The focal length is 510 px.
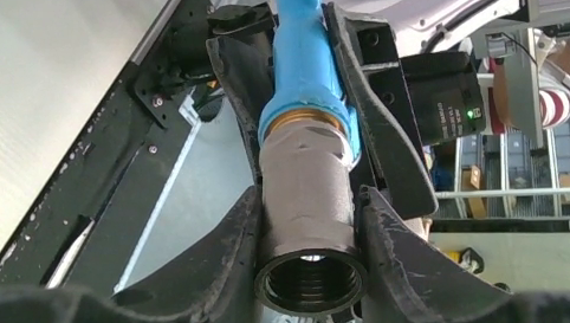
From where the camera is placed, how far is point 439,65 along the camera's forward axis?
1.087 feet

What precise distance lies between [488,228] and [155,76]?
4.351 metres

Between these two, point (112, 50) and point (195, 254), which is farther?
point (112, 50)

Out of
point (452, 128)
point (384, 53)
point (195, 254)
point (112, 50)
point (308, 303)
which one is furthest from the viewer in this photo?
point (112, 50)

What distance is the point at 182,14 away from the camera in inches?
24.87

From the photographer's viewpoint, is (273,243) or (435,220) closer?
(273,243)

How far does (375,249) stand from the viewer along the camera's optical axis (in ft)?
0.320

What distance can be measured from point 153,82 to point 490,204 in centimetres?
426.0

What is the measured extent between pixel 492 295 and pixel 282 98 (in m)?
0.085

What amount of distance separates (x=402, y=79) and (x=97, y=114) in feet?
1.200

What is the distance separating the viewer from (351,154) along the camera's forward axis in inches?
5.28

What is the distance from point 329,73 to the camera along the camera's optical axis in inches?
6.44

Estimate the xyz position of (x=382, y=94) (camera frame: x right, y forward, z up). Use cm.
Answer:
(4.9, 24.9, 3.4)

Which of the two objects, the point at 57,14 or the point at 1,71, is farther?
the point at 57,14

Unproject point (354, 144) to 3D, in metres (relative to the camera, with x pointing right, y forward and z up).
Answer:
(0.021, 0.150, 0.005)

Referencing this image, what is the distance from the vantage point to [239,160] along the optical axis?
73.7 cm

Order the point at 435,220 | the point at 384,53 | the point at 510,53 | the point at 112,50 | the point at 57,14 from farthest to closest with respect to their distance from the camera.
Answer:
the point at 435,220
the point at 510,53
the point at 112,50
the point at 57,14
the point at 384,53

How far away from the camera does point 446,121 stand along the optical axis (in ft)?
1.059

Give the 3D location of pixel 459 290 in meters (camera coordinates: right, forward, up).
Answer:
(0.026, 0.074, -0.019)

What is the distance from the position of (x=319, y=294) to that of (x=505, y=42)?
1.082m

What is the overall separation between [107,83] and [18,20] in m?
0.106

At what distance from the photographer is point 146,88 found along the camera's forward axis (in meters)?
0.566

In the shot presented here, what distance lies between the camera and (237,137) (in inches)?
28.97
